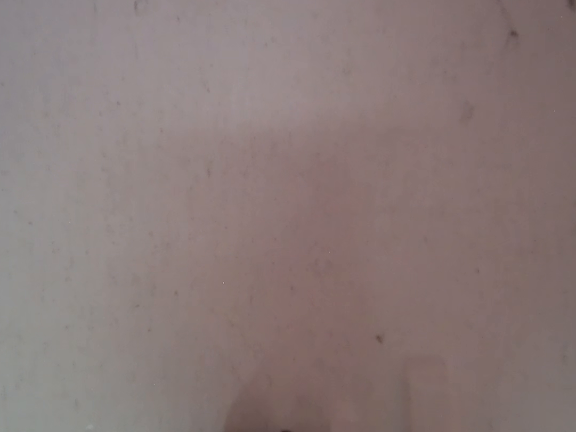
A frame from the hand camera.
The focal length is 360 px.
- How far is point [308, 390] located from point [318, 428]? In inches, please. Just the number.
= 0.4
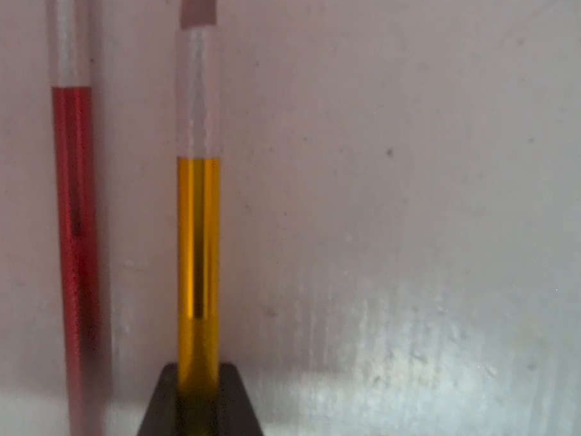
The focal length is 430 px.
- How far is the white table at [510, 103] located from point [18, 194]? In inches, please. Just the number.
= 3.9
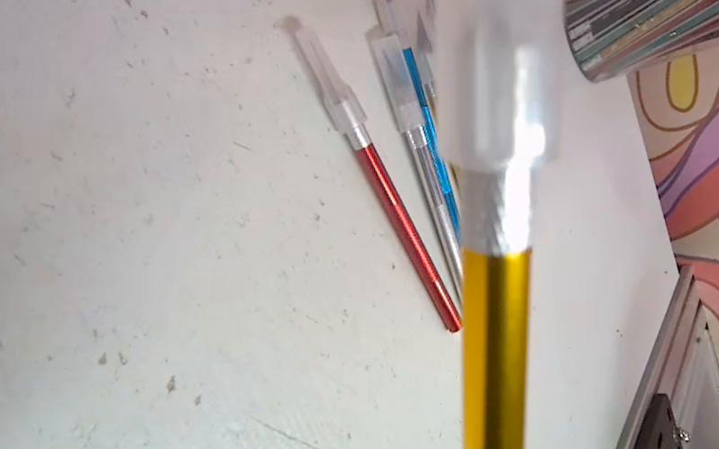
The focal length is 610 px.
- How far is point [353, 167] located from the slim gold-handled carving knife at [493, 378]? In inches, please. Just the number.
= 7.7
